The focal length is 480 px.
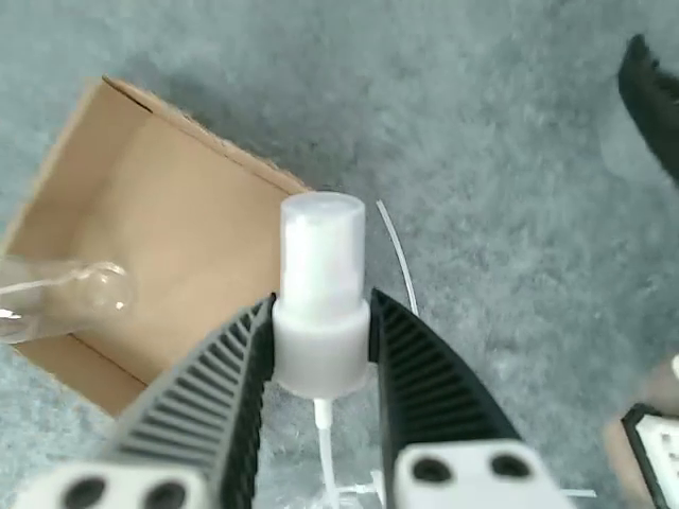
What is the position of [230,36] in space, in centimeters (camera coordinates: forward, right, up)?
(32.2, -7.2, 14.9)

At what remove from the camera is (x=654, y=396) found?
0.268m

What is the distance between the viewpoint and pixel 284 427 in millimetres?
295

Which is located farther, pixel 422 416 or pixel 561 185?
pixel 561 185

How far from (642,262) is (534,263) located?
0.059 metres

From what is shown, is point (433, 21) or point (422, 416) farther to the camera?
point (433, 21)

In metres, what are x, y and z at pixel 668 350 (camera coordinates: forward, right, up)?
(0.269, 0.186, -0.051)

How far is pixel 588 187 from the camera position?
0.911ft

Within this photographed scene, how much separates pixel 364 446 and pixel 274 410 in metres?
0.059

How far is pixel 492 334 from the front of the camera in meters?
0.278

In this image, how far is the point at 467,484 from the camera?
0.239 feet

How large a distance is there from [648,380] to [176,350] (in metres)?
0.283

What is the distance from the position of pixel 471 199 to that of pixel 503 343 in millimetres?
86

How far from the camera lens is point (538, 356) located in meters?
0.276

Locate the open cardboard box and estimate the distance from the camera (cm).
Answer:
(160, 212), 32.0 cm

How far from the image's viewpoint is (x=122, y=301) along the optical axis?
317 mm

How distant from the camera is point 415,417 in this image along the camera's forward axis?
0.301 feet
